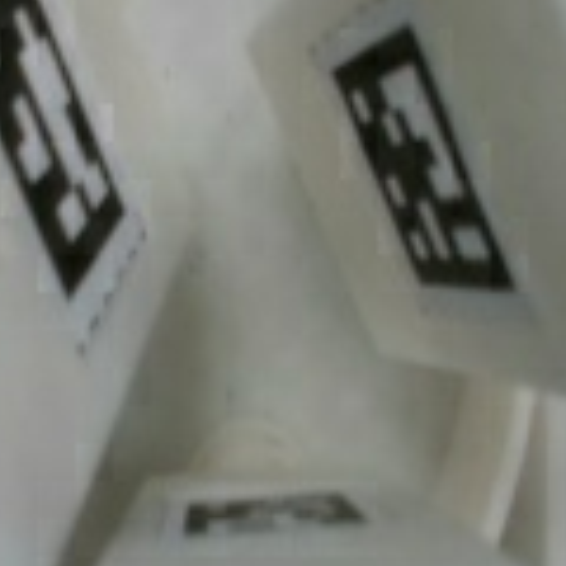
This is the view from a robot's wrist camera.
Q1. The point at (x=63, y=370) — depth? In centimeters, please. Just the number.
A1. 6.5

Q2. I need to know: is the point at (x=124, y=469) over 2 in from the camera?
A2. yes

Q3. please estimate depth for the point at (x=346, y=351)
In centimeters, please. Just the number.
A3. 14.3

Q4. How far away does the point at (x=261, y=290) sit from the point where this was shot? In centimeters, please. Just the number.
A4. 14.1

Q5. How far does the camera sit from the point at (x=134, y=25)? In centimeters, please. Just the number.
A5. 13.6

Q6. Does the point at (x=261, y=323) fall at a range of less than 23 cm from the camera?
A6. yes

